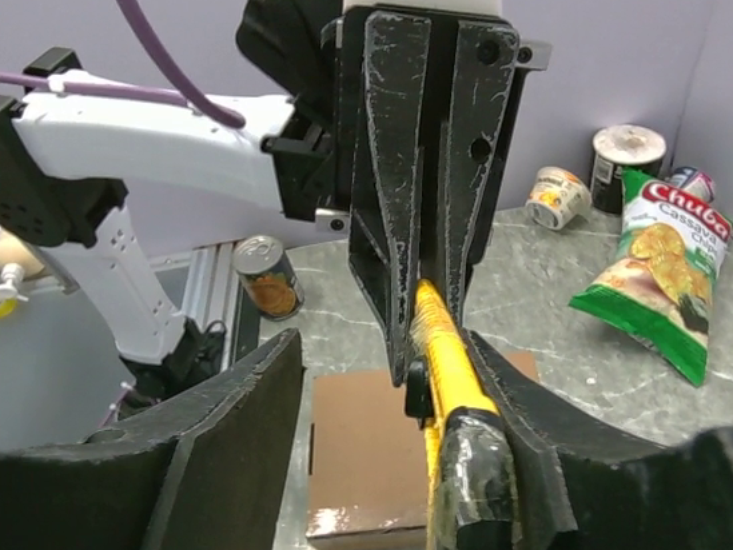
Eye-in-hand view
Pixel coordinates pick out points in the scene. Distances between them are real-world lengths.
the spot at (656, 230) to the spot at (600, 148) straight line:
0.185 m
the spot at (600, 148) camera distance:
0.759 m
distance between the spot at (242, 64) and the spot at (533, 486):
0.720 m
the spot at (242, 64) distance from viewpoint:
0.691 m
range to the spot at (421, 183):
0.183 m
farther item, the spot at (656, 230) vs the spot at (533, 486):
the spot at (656, 230)
the spot at (534, 330) camera distance:
0.694 m
